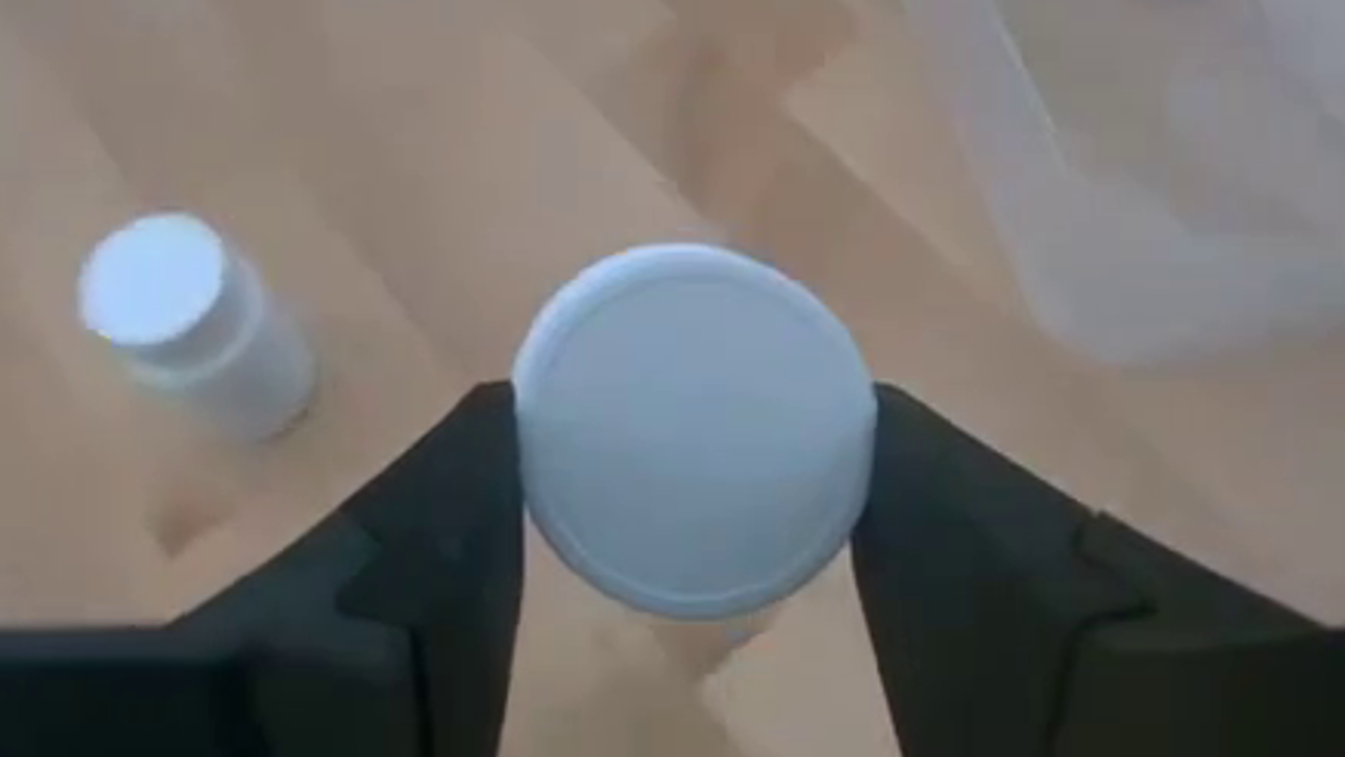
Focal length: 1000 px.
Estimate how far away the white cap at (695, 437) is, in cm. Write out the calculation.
Physical size ≈ 3.6 cm
Edges: (695, 247), (695, 616)
Size in pixels = 616 − 247 = 369 px
Depth = focal length × physical size / size in pixels = 1000 × 3.6 / 369 = 9.8 cm
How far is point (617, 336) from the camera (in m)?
0.098
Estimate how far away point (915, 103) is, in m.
0.306
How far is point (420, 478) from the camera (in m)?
0.083
